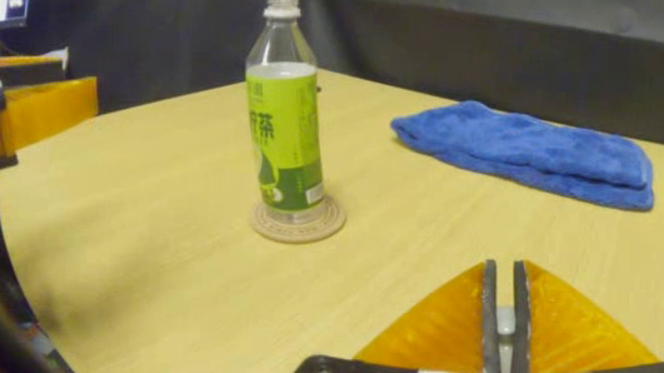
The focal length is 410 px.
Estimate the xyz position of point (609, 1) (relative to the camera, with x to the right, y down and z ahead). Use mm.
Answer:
(395, -306, 417)

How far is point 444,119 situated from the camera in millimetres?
560

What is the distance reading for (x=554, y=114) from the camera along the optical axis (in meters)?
0.578

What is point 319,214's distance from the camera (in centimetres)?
39.5

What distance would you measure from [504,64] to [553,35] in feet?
0.361

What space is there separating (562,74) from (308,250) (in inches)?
19.76

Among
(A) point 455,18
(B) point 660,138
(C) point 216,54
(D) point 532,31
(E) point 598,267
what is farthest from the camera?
(C) point 216,54

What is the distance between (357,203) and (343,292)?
0.141 meters

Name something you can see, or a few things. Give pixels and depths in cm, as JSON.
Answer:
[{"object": "bottle", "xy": [284, 120], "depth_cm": 33.0}, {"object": "table", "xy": [409, 284], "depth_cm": 30.9}, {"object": "towel", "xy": [529, 152], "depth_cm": 44.9}, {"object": "coaster", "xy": [296, 220], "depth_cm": 38.5}]

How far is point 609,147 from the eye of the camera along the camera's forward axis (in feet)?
1.381

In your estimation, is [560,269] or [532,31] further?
[532,31]

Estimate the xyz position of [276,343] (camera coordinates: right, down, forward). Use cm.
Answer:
(-5.2, 12.5, 26.2)

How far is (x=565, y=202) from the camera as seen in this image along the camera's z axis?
0.386 metres

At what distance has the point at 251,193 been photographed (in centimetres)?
45.0

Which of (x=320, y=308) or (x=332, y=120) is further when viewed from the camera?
(x=332, y=120)

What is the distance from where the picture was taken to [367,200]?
429 mm

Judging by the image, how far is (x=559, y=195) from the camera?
401 millimetres

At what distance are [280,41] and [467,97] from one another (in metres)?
0.497
